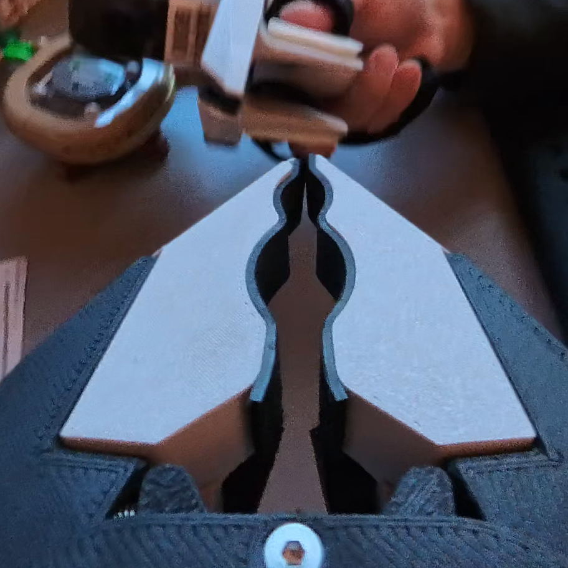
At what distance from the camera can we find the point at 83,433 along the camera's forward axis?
71 mm

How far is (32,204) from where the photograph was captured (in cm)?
32.7

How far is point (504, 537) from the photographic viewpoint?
0.055m

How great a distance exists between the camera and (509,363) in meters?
0.075
